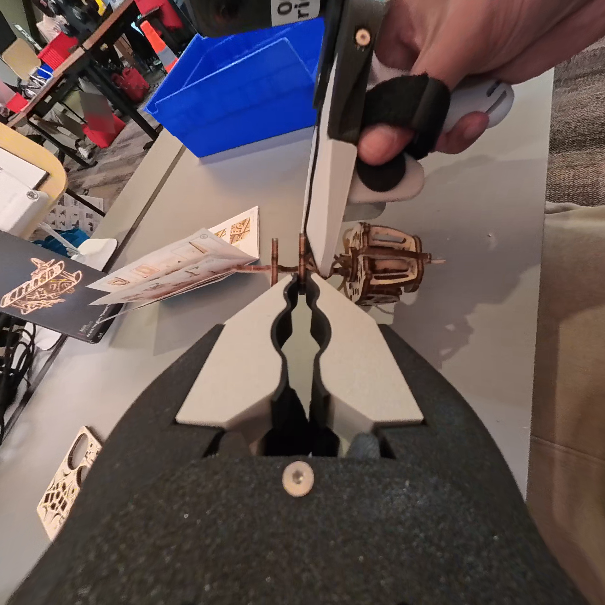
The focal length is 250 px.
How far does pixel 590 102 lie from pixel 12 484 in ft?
5.630

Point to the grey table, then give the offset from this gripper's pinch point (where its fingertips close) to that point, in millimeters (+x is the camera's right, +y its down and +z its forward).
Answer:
[458, 327], offset (110, 32, 26)

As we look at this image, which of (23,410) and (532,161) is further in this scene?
(23,410)

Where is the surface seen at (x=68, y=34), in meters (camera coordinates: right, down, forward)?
(-1.712, -1.963, 1.860)

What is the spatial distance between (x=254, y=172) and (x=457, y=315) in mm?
340

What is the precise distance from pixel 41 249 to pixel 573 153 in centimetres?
138.3

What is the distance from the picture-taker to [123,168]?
280.7 centimetres

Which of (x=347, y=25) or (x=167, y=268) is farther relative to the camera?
(x=167, y=268)

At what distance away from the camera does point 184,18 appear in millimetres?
1839

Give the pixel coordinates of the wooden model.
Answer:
(378, 262)

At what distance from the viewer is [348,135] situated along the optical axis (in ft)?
0.385

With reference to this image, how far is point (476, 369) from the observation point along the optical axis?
16.5cm

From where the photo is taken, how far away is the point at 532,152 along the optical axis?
0.208 metres

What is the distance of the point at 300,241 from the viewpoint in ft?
0.456

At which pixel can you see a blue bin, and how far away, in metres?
(242, 89), 0.335 metres

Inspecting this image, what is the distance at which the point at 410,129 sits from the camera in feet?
0.401

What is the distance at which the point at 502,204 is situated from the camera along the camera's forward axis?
201 millimetres

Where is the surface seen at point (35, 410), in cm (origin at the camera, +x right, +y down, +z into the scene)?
(-39.1, 15.7, 37.1)

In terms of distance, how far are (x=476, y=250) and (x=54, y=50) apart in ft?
10.611

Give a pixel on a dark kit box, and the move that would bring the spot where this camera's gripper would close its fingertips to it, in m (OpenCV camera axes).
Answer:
(39,288), offset (-0.344, -0.003, 0.179)

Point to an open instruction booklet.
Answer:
(183,272)
